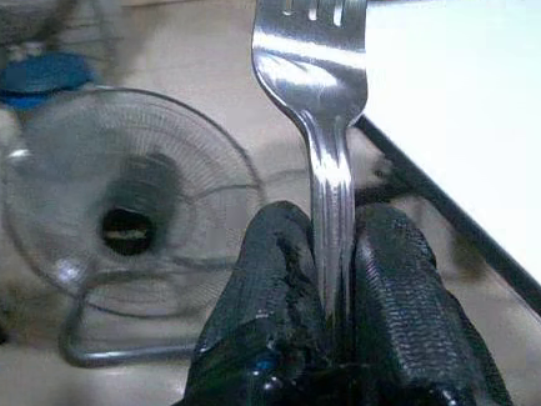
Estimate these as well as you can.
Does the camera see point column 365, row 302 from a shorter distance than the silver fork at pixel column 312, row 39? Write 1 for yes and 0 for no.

1

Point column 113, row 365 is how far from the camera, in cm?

about 92.3 centimeters

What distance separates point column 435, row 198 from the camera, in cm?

about 33.5 centimeters

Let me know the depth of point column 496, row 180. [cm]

about 33.7 centimeters

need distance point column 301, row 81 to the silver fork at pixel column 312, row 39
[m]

about 0.012 meters

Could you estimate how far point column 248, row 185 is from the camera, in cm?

about 79.1 centimeters

